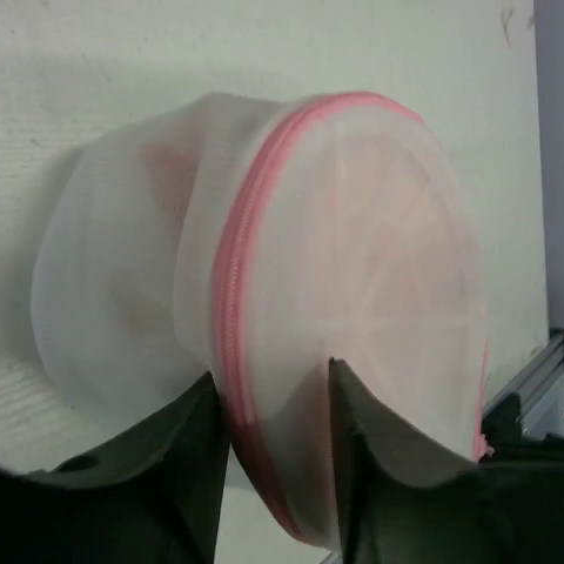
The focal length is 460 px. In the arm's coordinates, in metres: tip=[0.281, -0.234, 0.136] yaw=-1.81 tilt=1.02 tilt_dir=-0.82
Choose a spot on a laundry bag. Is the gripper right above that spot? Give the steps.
Laundry bag: at (247, 240)
Going straight down, the gripper lands at: (287, 361)
Error right in the image ≈ -0.026 m
Error up in the image ≈ 0.037 m
Image right, in the arm's axes = (cos(yaw), sin(yaw)) = (cos(-1.81), sin(-1.81)) = (-0.237, -0.972)
Image up, in the arm's axes = (-sin(yaw), cos(yaw)) = (0.972, -0.237)
Move = error right × image right + error up × image up = -0.026 × (-0.237, -0.972) + 0.037 × (0.972, -0.237) = (0.042, 0.017) m
Goal = tip + move = (0.281, -0.234) + (0.042, 0.017) = (0.323, -0.217) m
Length of the move = √(0.042² + 0.017²) = 0.045 m
Lined up (within 0.02 m)? 0.045 ≥ 0.02, so no
